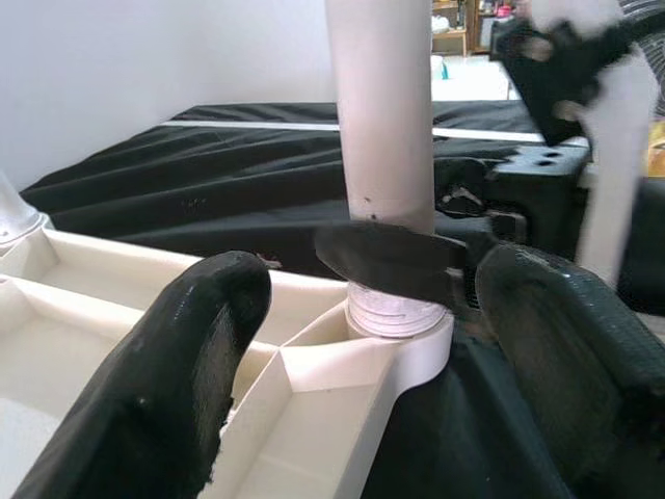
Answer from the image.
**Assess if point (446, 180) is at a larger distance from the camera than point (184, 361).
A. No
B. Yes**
B

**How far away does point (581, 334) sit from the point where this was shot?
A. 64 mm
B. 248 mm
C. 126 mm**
A

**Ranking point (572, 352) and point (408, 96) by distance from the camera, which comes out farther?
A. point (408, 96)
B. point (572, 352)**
A

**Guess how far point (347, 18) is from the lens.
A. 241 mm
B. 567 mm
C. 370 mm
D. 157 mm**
D

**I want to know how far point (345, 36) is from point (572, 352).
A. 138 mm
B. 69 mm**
A

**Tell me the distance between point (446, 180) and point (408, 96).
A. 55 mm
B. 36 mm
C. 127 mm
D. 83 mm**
B

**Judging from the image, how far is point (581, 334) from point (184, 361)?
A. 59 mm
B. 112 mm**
A

